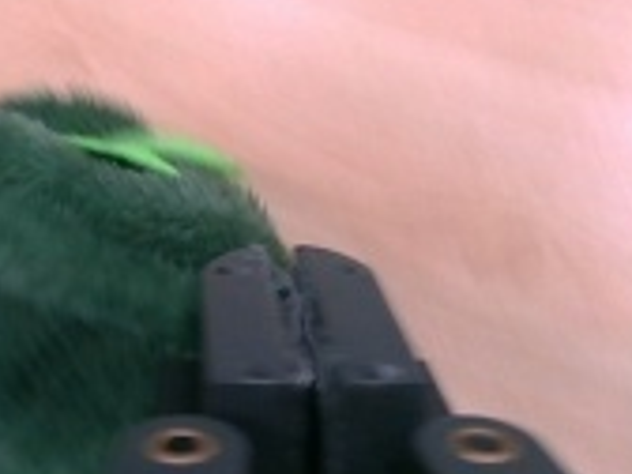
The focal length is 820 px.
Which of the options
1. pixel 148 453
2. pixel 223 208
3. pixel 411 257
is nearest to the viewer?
pixel 148 453

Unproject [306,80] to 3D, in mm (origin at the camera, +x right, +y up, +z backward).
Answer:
(-3, 34, -183)

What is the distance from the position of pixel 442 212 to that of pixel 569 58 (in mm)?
50

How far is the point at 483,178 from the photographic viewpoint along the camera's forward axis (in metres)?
0.167

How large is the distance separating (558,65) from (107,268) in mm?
110

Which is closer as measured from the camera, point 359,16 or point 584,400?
point 584,400

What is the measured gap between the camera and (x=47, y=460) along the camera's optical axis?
120mm

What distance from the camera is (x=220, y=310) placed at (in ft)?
0.299

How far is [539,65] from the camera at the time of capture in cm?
18.4

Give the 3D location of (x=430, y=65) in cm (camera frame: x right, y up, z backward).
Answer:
(2.4, 3.7, -18.5)

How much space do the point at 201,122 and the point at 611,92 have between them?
0.086 meters

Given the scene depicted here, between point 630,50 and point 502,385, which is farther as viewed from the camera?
point 630,50

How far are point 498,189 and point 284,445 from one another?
0.099 meters

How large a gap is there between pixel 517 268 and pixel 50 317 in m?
0.084

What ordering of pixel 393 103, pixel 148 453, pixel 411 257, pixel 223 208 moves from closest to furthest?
pixel 148 453, pixel 223 208, pixel 411 257, pixel 393 103

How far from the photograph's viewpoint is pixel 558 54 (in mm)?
186

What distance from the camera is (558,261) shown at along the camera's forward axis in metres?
0.157

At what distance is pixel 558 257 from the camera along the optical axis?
6.18 inches

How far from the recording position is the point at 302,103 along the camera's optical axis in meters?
0.179

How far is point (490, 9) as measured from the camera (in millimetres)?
194

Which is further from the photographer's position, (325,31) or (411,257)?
(325,31)

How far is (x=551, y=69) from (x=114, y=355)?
0.115m

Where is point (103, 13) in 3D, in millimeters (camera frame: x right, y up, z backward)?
(-52, 54, -197)
